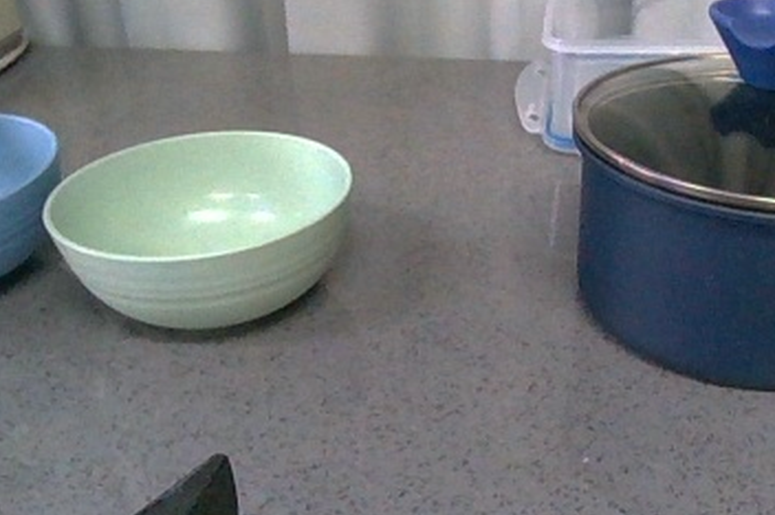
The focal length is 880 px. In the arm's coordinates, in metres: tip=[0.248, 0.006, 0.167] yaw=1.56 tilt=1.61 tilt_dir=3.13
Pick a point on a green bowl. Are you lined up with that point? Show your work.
Green bowl: at (199, 216)
Spot straight below the gripper: below the image
Gap right in the image: about -0.176 m
Gap up in the image: about 0.341 m
Image right, in the arm's axes = (cos(yaw), sin(yaw)) = (cos(1.56), sin(1.56)) = (0.011, 1.000)
Image up, in the arm's axes = (-sin(yaw), cos(yaw)) = (-1.000, 0.011)
Move = gap right * image right + gap up * image up = -0.176 * (0.011, 1.000) + 0.341 * (-1.000, 0.011) = (-0.343, -0.172) m
New position = tip + move = (0.248, 0.006) + (-0.343, -0.172) = (-0.095, -0.166) m
Distance to move = sqrt((-0.343)^2 + (-0.172)^2) = 0.384 m
Lined up (within 0.02 m)? 0.384 >= 0.02, so no
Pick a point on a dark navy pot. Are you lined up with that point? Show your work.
Dark navy pot: at (771, 251)
Spot straight below the gripper: below the image
Gap right in the image: about 0.086 m
Gap up in the image: about 0.217 m
Image right, in the arm's axes = (cos(yaw), sin(yaw)) = (cos(1.56), sin(1.56)) = (0.011, 1.000)
Image up, in the arm's axes = (-sin(yaw), cos(yaw)) = (-1.000, 0.011)
Move = gap right * image right + gap up * image up = 0.086 * (0.011, 1.000) + 0.217 * (-1.000, 0.011) = (-0.216, 0.088) m
New position = tip + move = (0.248, 0.006) + (-0.216, 0.088) = (0.032, 0.094) m
Distance to move = sqrt((-0.216)^2 + 0.088^2) = 0.233 m
Lined up (within 0.02 m)? 0.233 >= 0.02, so no
